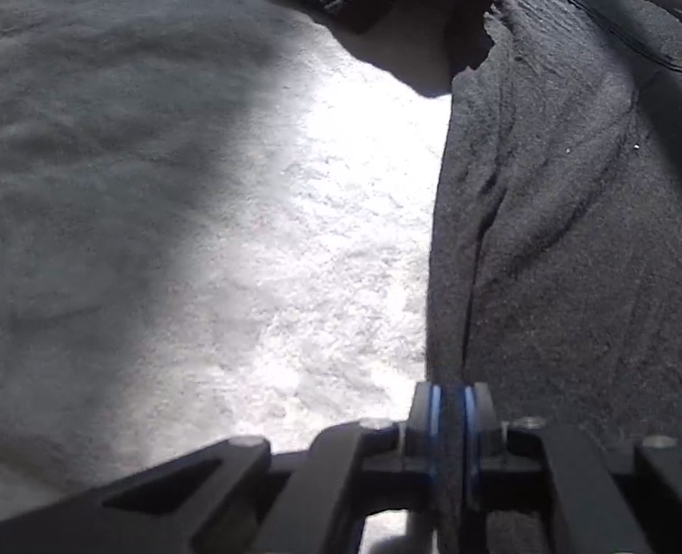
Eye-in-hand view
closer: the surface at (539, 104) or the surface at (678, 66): The surface at (539, 104).
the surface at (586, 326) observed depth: 18.9 cm.
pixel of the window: Not in the image.
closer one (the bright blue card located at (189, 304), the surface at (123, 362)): Not visible.
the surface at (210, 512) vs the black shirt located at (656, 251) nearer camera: The surface at (210, 512).
